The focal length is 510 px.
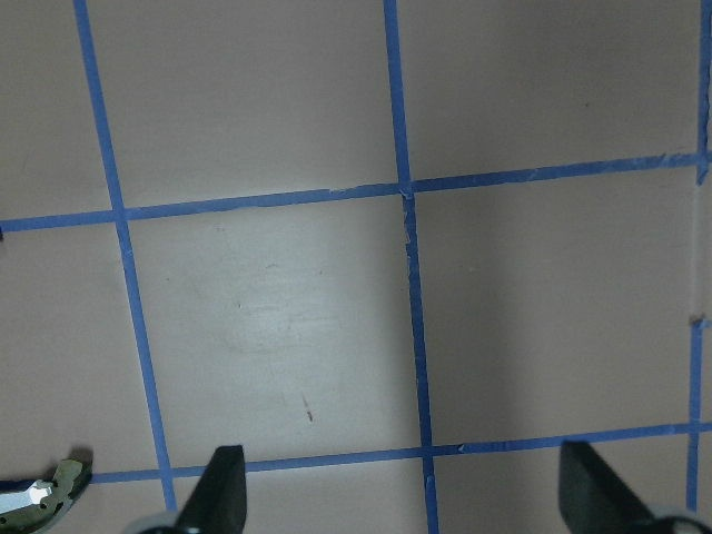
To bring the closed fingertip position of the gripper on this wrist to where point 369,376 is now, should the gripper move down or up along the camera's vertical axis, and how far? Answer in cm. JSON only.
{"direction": "down", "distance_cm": 3.9}

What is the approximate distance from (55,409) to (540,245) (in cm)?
44.9

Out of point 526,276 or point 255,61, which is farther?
point 526,276

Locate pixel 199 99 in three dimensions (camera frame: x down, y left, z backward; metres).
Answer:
(-0.132, 0.128, -0.409)

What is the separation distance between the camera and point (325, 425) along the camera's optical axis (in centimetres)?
46.1

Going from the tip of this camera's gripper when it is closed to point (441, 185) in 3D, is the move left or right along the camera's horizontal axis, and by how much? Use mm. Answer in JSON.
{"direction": "right", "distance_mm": 54}

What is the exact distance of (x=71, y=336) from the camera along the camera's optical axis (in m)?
0.446

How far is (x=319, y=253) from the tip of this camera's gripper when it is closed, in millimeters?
284

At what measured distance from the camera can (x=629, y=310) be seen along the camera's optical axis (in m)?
0.439

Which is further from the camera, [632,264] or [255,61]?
[632,264]

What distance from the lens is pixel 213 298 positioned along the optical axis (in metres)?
0.440

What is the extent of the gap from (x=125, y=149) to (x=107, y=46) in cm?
8.0

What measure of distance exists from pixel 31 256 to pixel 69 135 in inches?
4.25

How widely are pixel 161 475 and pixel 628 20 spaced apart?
550 millimetres

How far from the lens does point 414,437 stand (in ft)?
1.519

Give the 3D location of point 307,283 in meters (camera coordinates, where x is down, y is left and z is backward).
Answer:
(0.014, 0.045, -0.437)

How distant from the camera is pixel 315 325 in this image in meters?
0.444

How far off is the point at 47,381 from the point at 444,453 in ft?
1.181

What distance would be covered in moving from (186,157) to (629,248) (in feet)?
1.224

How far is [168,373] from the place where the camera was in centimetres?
45.3

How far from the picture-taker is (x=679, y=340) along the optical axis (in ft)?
1.458

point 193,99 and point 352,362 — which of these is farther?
point 352,362

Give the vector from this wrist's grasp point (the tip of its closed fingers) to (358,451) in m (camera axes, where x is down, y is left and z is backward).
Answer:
(0.109, 0.014, -0.306)

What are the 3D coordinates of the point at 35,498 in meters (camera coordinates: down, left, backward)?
(0.196, 0.274, -0.430)

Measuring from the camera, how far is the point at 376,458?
0.467 m
